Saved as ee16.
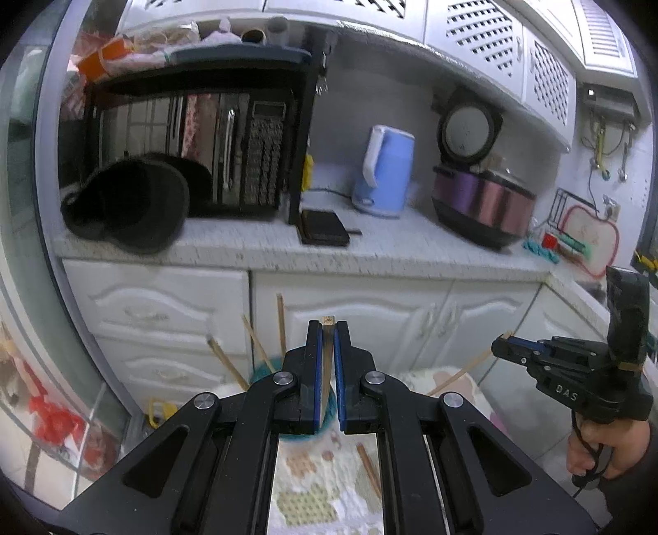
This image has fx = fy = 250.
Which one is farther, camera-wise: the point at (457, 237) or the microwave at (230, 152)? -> The point at (457, 237)
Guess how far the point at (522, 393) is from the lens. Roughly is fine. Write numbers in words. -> Sixty-four centimetres
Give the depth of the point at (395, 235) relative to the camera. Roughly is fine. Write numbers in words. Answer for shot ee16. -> Fifty-six centimetres
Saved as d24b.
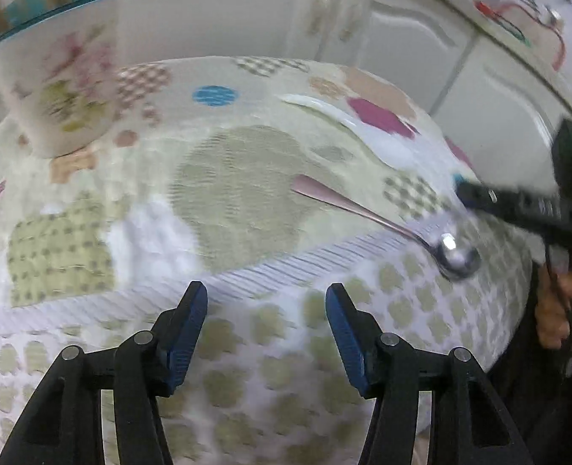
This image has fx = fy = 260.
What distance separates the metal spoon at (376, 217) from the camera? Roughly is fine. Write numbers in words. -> Eighteen centimetres
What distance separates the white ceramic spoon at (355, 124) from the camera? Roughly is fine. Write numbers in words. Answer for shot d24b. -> Twenty-four centimetres
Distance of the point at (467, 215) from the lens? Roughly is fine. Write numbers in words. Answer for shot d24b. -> Twenty-two centimetres
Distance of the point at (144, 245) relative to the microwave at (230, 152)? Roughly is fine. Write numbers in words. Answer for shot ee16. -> Twenty-two centimetres
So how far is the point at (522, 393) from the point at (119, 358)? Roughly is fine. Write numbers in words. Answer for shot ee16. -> One hundred thirty-one centimetres
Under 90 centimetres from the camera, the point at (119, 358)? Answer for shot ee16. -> Yes
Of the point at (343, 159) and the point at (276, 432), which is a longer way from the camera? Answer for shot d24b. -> The point at (343, 159)
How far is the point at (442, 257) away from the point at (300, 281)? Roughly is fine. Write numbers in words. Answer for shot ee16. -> Twenty-nine centimetres
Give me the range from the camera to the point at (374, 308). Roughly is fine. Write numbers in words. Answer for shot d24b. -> Fourteen centimetres
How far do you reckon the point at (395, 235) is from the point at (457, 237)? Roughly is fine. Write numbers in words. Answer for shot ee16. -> Twenty-four centimetres
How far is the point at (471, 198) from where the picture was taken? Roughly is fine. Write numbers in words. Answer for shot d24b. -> Nineteen centimetres
